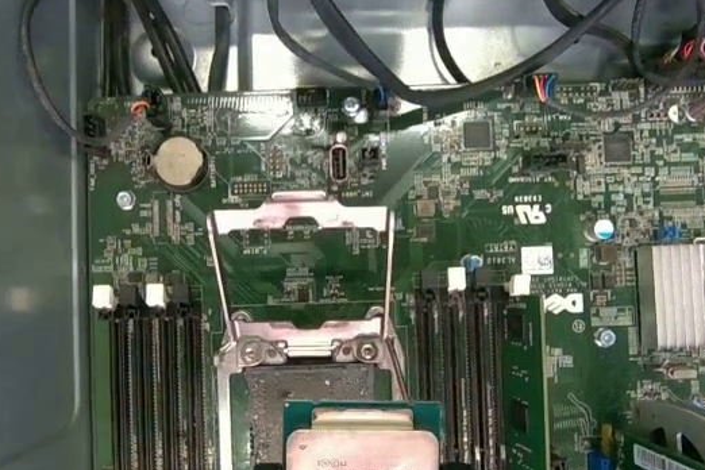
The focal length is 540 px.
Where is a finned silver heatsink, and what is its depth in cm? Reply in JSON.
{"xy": [701, 289], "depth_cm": 20.8}
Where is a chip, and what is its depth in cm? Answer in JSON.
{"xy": [476, 131], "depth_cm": 22.2}
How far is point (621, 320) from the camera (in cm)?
21.9
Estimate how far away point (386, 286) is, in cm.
21.5
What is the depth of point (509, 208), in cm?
22.1
